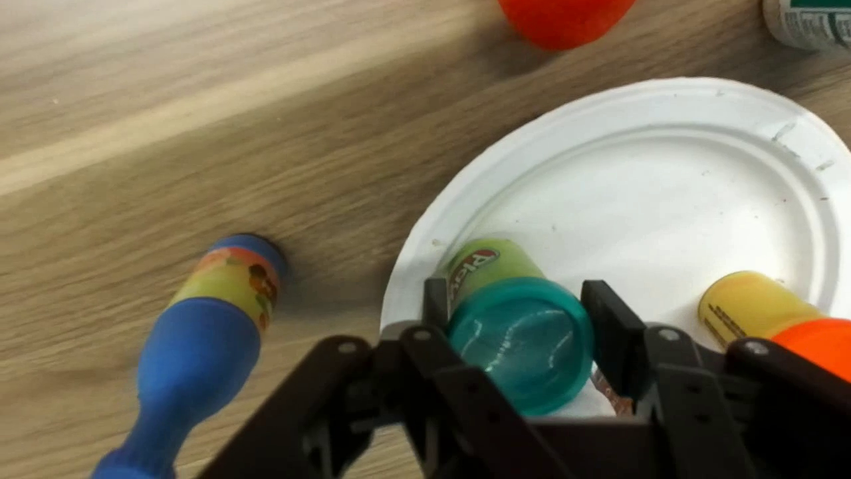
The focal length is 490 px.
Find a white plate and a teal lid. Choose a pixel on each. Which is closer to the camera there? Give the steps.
White plate: pixel (669, 185), depth ≈ 20.7 cm
Teal lid: pixel (521, 331), depth ≈ 15.2 cm
Comparison: 15.2 < 20.7
Answer: teal lid
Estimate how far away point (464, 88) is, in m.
0.185
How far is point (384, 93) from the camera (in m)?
0.183
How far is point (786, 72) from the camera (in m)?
0.193
